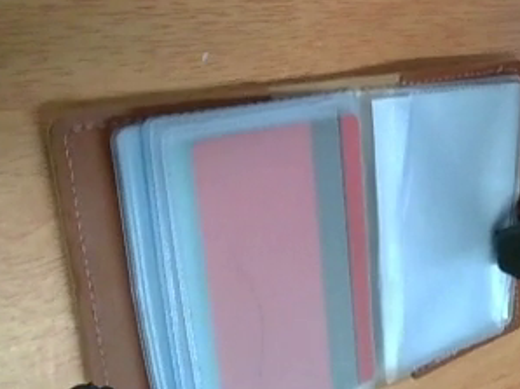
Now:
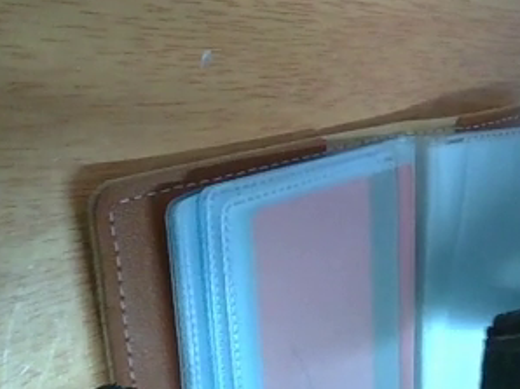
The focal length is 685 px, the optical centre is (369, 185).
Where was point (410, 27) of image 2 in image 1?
[390, 10]
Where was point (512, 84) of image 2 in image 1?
[505, 48]
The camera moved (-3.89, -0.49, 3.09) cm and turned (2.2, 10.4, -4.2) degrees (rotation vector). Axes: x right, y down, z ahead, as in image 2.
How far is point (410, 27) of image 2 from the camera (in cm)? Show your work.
Match in image 1: (390, 10)
Lens distortion: small
Corrected for the turn = (390, 10) rotated by (-2.2, -10.4, 4.2) degrees = (277, 34)
Parallax in x = 277 - 410 = -133 px
Pixels from centre = 277 - 369 = -92 px
Depth = (focal length * move right - pixels from centre * move ahead) / parallax = (685 * (-3.89) - (-92) * 3.09) / (-133) = (-2664.65 - (-284.28)) / (-133) = -2380.37 / (-133) = 17.9 cm
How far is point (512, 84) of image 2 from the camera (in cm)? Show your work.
Match in image 1: (505, 48)
Lens distortion: small
Corrected for the turn = (505, 48) rotated by (-2.2, -10.4, 4.2) degrees = (387, 83)
Parallax in x = 387 - 512 = -125 px
Pixels from centre = 387 - 369 = 18 px
Depth = (focal length * move right - pixels from centre * move ahead) / parallax = (685 * (-3.89) - 18 * 3.09) / (-125) = (-2664.65 - 55.62) / (-125) = -2720.27 / (-125) = 21.8 cm
